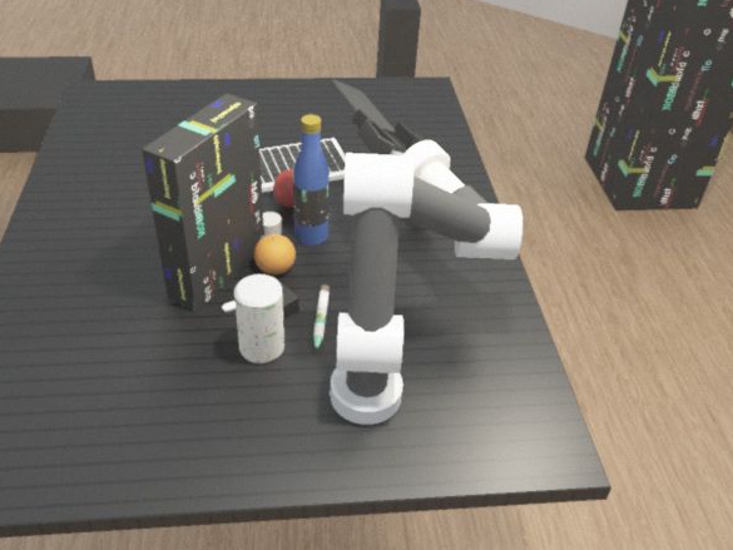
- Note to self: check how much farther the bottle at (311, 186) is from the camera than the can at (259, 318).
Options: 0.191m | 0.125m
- 0.191m
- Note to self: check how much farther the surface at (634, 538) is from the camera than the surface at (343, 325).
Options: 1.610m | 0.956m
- 0.956m
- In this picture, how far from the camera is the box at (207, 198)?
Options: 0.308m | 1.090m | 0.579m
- 1.090m
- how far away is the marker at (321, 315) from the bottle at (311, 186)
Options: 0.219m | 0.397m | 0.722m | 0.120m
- 0.219m
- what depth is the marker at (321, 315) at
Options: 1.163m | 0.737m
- 1.163m
